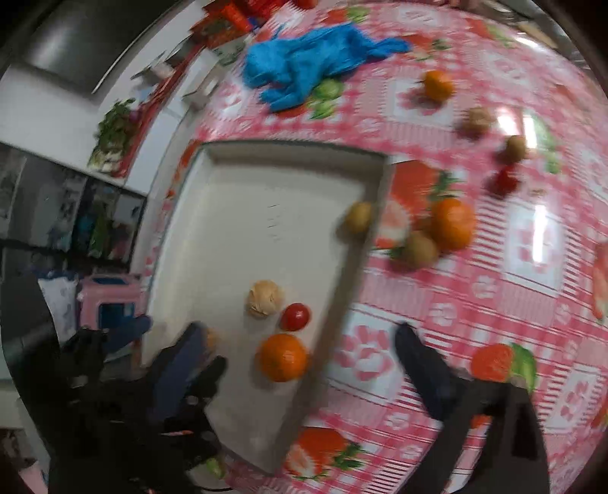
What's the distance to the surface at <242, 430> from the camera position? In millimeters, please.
I'd estimate 193 millimeters.
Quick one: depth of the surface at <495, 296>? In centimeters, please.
Depth: 12.9 centimeters.
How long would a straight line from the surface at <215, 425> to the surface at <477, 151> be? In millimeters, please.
It comes to 389 millimeters.
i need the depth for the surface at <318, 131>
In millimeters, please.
Somewhere near 212 millimeters.
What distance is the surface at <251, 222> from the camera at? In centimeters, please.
21.9 centimeters.
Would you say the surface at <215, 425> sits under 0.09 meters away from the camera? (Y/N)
N
